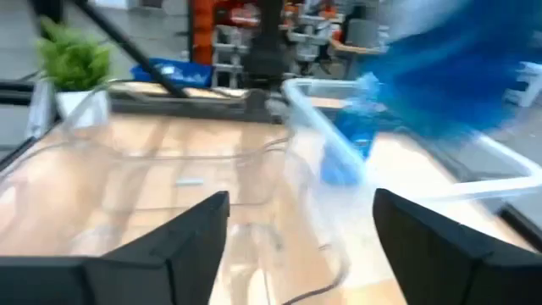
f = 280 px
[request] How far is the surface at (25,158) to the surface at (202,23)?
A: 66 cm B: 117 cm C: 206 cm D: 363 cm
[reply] C
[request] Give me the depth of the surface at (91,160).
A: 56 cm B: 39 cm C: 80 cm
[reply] B
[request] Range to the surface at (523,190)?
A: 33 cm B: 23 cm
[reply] B
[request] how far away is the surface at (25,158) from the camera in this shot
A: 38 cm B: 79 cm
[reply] A
